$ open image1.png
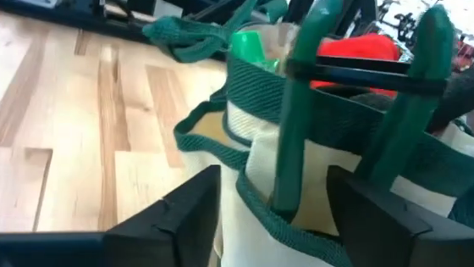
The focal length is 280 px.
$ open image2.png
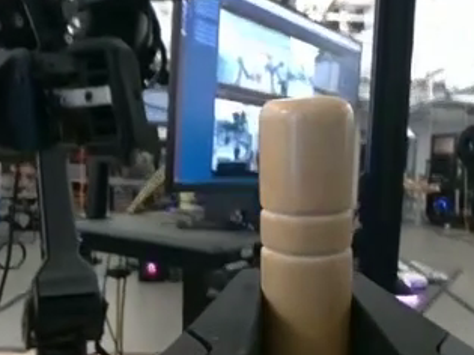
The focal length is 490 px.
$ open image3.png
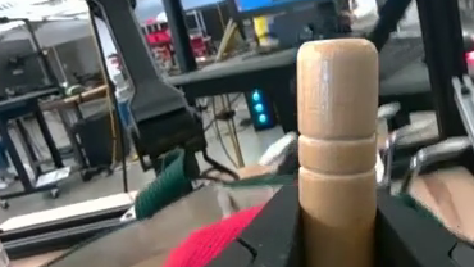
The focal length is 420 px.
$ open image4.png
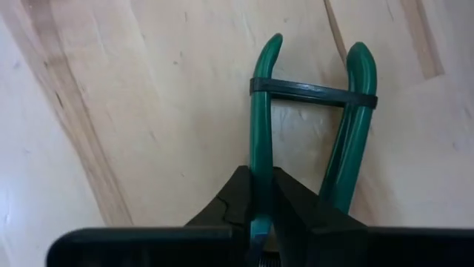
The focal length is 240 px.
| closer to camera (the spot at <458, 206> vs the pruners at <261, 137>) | The pruners at <261, 137>. |
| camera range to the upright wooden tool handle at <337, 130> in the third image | 82 mm. |
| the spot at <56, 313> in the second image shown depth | 532 mm. |
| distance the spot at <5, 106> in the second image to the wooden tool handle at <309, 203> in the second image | 254 mm. |
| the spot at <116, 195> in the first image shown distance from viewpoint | 205 mm. |
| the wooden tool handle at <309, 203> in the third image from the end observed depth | 82 mm. |
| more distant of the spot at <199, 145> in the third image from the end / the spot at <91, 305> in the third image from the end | The spot at <199, 145> in the third image from the end. |
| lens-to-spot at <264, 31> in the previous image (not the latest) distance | 1264 mm. |
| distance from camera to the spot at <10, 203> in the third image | 4368 mm. |
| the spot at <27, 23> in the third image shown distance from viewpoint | 4994 mm. |
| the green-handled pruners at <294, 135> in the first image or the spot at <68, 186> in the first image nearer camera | The green-handled pruners at <294, 135> in the first image. |
